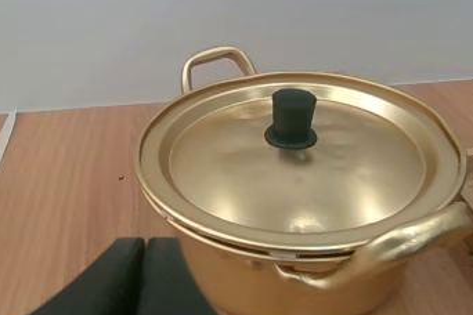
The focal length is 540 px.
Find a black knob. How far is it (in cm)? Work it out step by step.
Pixel: (292, 119)
Opposite edges: (290, 89), (290, 149)
Apparent span = 149 - 89 = 60 px
Real span ≈ 3.2 cm
Depth = focal length × real span / apparent span = 540 × 3.2 / 60 = 28.8 cm
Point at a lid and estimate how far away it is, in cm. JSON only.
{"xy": [299, 159], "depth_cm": 26.8}
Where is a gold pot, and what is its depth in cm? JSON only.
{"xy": [306, 213], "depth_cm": 23.7}
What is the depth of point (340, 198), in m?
0.243
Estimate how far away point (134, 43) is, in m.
0.471
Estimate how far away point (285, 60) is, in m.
0.486
